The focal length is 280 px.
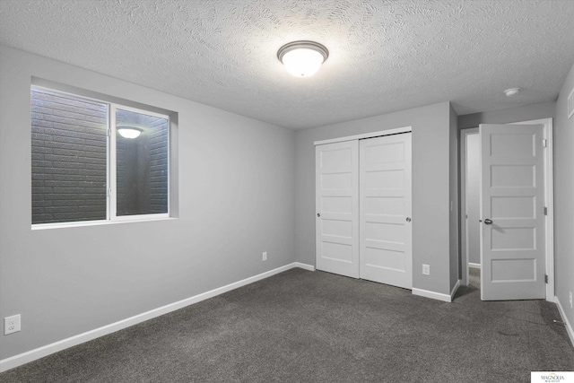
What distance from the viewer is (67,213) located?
2.54 m

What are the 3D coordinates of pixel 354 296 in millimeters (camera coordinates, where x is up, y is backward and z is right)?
(-1314, -3537, 848)

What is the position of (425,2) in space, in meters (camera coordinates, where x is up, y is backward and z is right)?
(1.09, -1.62, 0.80)

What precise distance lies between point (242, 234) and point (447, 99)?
3.09 meters

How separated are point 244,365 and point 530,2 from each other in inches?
118

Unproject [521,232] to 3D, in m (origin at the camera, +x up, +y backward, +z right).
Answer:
(-0.50, -3.42, 2.84)

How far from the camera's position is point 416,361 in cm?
216

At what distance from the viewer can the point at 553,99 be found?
3256mm

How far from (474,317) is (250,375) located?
2.39m

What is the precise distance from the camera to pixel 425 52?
7.21 ft

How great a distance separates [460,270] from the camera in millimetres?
3994

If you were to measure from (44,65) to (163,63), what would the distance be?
0.92 meters

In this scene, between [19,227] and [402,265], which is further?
[402,265]

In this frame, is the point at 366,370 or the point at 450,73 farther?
the point at 450,73

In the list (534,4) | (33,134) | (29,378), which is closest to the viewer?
(534,4)

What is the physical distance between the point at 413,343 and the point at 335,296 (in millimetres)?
1226

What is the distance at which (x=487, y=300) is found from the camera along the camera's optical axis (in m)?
3.38

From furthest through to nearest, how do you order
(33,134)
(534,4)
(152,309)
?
(152,309) → (33,134) → (534,4)

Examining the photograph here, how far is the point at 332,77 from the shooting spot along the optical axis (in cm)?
270

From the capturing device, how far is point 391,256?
3.93 metres

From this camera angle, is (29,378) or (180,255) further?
(180,255)

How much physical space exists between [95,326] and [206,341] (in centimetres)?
103

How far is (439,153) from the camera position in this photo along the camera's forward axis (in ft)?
11.4
